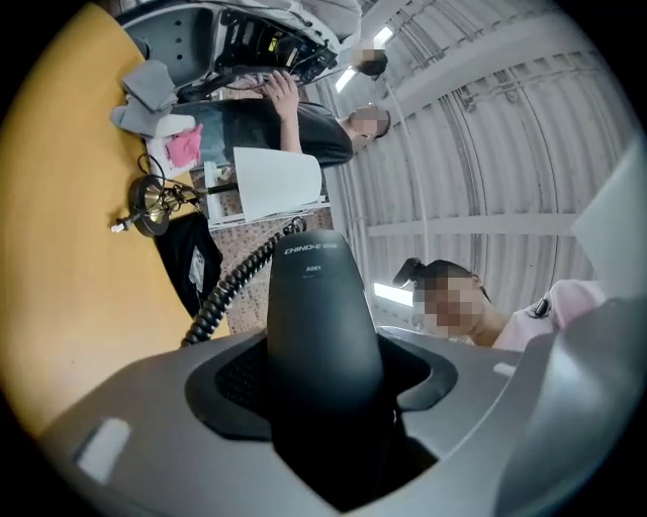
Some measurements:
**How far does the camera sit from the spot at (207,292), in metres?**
About 0.443m.

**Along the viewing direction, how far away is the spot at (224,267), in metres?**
About 2.042m.

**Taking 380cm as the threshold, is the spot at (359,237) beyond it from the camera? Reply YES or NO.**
NO.

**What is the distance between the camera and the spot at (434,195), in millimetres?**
About 1578mm.

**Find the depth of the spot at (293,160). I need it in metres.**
About 0.279m.

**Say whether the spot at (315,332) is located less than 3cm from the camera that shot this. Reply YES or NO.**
NO.

